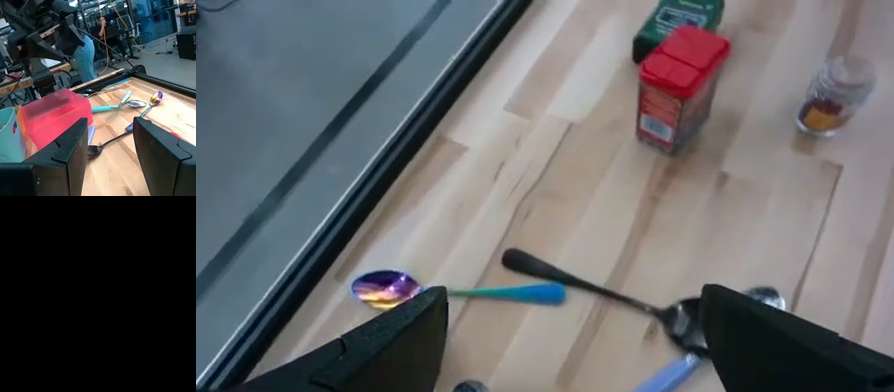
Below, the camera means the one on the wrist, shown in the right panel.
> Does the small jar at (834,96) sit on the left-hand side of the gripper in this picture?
no
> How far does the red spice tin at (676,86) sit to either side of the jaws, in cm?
right 9.1 centimeters
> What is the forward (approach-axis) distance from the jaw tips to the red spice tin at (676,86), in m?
0.222 meters
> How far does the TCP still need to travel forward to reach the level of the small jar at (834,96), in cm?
23.9 centimeters
